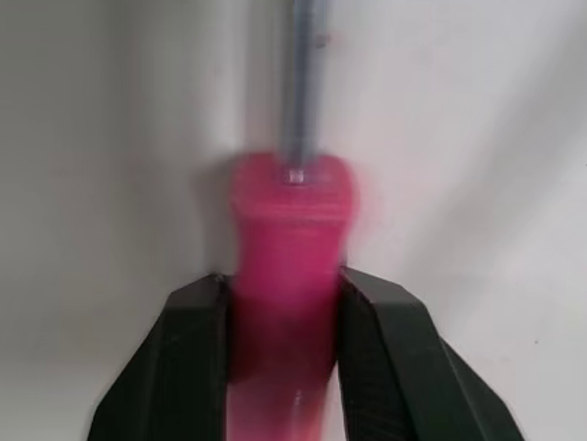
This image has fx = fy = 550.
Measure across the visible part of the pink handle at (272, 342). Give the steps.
Actual span: about 1.7 cm
Endpoints: (233, 342), (332, 344)
Apparent span = sqrt((332 - 233)^2 + (344 - 342)^2) = 99 px
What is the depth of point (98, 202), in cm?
9.0
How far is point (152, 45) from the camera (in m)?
0.076
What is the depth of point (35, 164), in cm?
8.7
